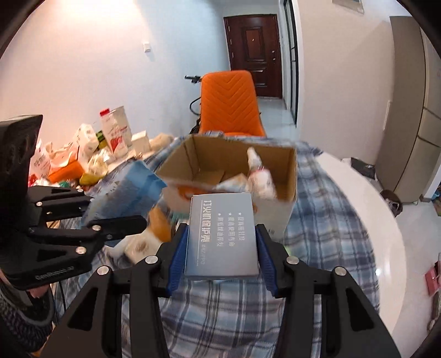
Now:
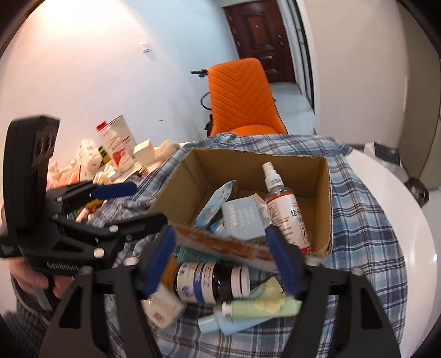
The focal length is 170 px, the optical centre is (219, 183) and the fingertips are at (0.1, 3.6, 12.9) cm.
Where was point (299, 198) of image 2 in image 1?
[274, 178]
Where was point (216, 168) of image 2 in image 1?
[207, 154]
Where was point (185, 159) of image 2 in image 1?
[185, 142]
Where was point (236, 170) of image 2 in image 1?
[224, 157]
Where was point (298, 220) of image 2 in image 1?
[272, 189]
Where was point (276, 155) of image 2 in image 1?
[257, 145]
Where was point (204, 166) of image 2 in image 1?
[198, 151]
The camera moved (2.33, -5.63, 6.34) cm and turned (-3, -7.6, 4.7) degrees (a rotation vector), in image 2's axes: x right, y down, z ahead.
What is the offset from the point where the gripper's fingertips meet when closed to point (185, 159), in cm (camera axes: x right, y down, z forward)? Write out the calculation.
In image 1: (185, 142)
Lens distortion: small
Corrected for the turn = (185, 142) rotated by (3, 7.6, -4.7) degrees = (204, 135)
Parallax in y = 135 - 159 = -24 px
Pixels from centre = 135 - 183 = -48 px
Depth = (focal length * move down - pixels from centre * move ahead) / parallax = (170 * (-5.63) - (-48) * 6.34) / (-24) = (-957.1 - (-304.32)) / (-24) = -652.78 / (-24) = 27.2 cm
Right of the camera ≈ -5.5 cm
Down from the camera ≈ -4.0 cm
Offset = (right, down, depth) - fingertips = (-5.5, -4.0, 27.2) - (0.1, 3.6, 12.9) = (-5.6, -7.6, 14.3) cm
Between the fingers? no
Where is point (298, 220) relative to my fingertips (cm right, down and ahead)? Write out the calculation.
In image 1: (272, 189)
Lens distortion: too large to triangulate
Estimated depth ≈ 17.8 cm
Right of the camera ≈ 9.2 cm
Down from the camera ≈ 4.3 cm
Offset = (right, down, depth) - fingertips = (9.2, 4.3, 17.8) - (0.1, 3.6, 12.9) = (9.1, 0.7, 4.9) cm
Between the fingers? no
